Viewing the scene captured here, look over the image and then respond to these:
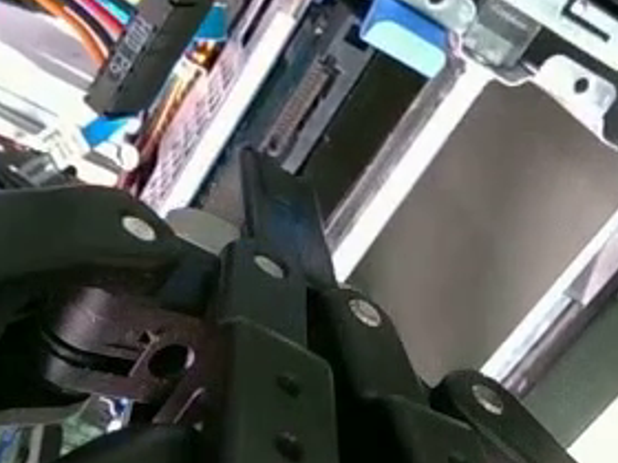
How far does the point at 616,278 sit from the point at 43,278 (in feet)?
0.435

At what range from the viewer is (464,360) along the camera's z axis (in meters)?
0.254

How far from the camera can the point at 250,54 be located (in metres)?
0.185

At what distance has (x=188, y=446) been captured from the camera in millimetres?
85

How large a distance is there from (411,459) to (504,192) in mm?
190

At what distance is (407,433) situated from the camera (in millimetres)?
99

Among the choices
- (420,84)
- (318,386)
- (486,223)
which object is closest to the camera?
(318,386)

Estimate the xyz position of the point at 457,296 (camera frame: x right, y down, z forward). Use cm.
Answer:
(4.5, 2.0, 27.4)

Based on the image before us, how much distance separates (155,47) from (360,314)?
2.07 inches

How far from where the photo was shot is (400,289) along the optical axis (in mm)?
310

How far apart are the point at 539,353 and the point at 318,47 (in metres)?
0.082

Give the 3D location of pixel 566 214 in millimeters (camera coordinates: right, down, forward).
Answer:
(66, -4, 238)

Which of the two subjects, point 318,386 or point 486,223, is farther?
point 486,223

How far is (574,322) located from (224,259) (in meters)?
0.099

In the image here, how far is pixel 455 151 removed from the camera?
32.1 cm

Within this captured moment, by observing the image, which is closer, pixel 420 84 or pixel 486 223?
pixel 420 84

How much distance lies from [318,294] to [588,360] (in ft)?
0.277

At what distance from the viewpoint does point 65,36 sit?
31.9 centimetres

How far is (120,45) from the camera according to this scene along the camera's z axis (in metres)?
0.136

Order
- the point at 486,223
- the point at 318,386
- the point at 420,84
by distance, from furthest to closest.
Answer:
1. the point at 486,223
2. the point at 420,84
3. the point at 318,386

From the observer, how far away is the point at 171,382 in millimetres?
115

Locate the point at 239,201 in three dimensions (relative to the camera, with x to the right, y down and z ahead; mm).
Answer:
(-12, -5, 147)

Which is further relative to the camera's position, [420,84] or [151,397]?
[420,84]
